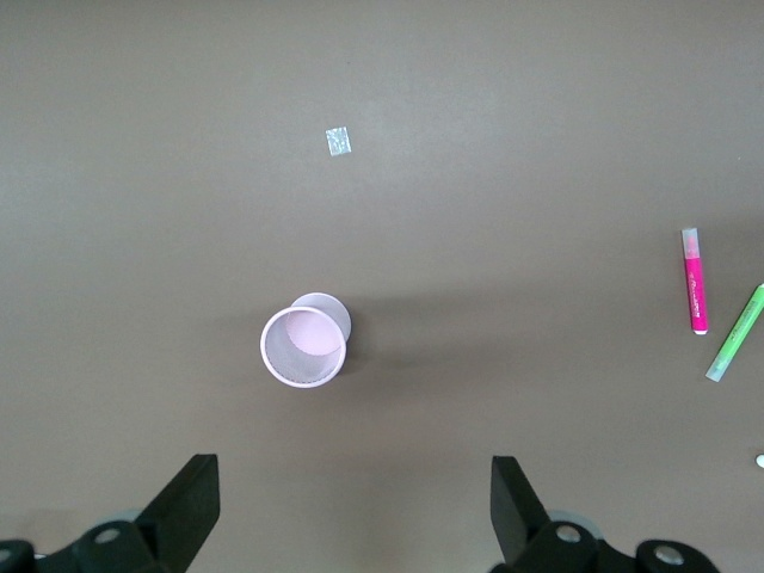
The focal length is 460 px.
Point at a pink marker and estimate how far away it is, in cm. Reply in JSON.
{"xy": [694, 267], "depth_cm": 54.9}
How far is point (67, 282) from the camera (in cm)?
58.1
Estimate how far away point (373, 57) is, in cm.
51.9
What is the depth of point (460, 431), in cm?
60.5
